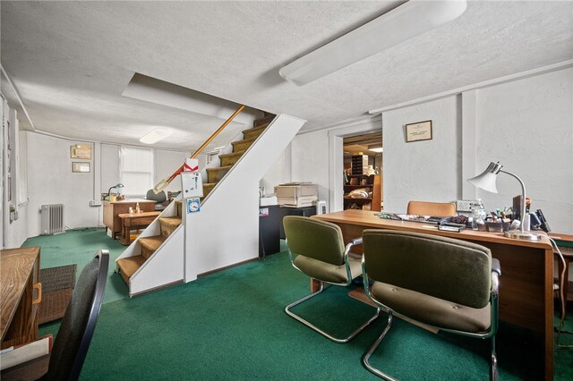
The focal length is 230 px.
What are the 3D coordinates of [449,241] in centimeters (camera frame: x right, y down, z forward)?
(76, 24, 110)

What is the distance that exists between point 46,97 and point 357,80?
405cm

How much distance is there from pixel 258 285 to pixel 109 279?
6.02ft

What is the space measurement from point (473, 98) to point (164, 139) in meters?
6.41

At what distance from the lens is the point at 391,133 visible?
367 centimetres

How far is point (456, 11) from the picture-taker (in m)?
1.43

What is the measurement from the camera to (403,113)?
11.6 ft

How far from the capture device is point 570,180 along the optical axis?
2.37 metres

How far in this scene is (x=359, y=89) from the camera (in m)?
2.94

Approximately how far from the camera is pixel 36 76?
2486 mm

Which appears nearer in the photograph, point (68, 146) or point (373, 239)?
point (373, 239)

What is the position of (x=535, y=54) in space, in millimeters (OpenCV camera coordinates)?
(2312, -1266, 2172)

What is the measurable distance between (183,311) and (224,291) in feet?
1.57

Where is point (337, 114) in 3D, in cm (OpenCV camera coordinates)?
(86, -129, 394)

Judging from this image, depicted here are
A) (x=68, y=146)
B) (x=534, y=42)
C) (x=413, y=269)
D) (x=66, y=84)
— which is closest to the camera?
(x=413, y=269)

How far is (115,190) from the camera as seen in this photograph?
650 cm

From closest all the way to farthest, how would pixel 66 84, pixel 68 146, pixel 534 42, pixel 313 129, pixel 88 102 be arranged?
pixel 534 42, pixel 66 84, pixel 88 102, pixel 313 129, pixel 68 146

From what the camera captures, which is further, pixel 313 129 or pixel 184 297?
pixel 313 129

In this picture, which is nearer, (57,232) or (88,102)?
(88,102)

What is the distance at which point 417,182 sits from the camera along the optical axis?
342 centimetres

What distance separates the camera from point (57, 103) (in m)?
3.33

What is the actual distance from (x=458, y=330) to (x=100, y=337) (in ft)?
7.89

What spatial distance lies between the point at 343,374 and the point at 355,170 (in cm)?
507
